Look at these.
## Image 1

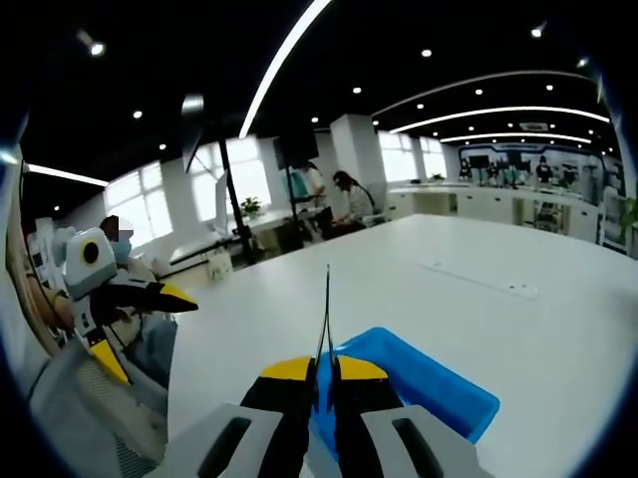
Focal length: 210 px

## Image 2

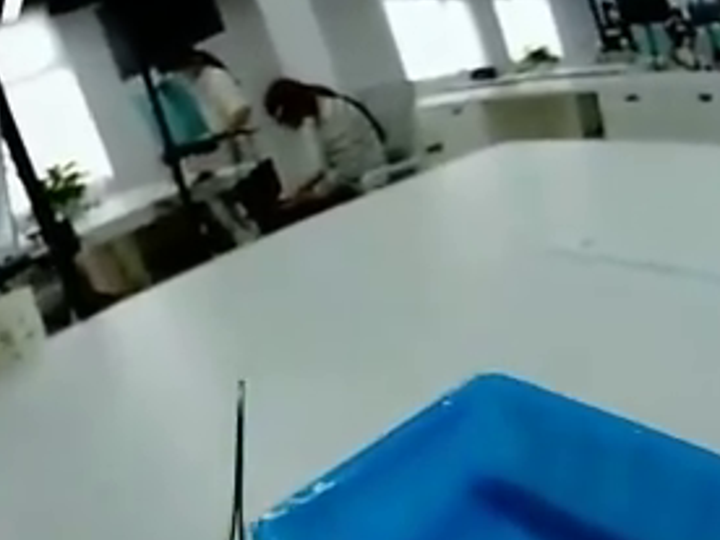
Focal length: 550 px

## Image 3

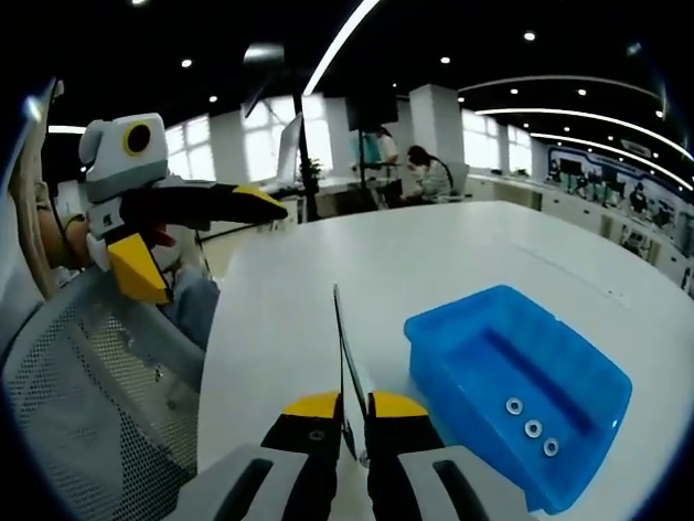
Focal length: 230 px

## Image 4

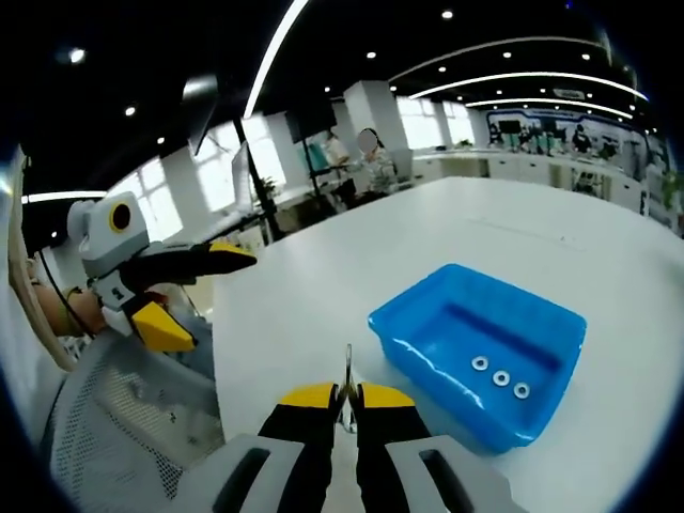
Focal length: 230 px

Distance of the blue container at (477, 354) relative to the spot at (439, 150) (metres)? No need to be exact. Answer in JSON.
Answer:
{"result_m": 6.2}
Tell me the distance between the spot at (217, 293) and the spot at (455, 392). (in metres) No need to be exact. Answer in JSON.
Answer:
{"result_m": 0.5}
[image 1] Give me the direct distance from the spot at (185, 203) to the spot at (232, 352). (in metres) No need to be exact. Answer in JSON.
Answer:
{"result_m": 4.2}
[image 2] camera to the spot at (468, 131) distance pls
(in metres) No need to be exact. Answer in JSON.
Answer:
{"result_m": 3.2}
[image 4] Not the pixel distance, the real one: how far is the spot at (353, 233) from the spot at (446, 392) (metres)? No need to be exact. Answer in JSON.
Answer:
{"result_m": 0.5}
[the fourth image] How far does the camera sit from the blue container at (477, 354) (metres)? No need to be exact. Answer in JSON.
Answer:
{"result_m": 0.2}
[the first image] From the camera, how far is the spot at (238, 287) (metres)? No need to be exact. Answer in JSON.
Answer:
{"result_m": 0.6}
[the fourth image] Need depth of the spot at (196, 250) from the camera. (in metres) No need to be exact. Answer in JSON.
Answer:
{"result_m": 0.2}
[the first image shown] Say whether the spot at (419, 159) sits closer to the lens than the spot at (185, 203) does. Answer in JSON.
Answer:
{"result": false}
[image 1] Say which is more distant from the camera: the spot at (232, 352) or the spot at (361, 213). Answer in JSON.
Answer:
{"result": "spot at (361, 213)"}
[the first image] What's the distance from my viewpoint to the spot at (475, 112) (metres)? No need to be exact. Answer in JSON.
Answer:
{"result_m": 2.8}
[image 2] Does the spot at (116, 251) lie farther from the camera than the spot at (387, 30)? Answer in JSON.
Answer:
{"result": false}
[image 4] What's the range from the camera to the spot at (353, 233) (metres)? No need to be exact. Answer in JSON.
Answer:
{"result_m": 0.6}
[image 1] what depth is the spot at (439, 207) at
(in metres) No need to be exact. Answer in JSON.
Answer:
{"result_m": 3.1}
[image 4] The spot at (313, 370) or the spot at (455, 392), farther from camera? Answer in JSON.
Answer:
{"result": "spot at (313, 370)"}
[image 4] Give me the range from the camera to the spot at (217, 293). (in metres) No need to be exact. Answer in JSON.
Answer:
{"result_m": 0.5}
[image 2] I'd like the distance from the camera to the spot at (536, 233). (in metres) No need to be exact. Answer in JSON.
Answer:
{"result_m": 0.6}
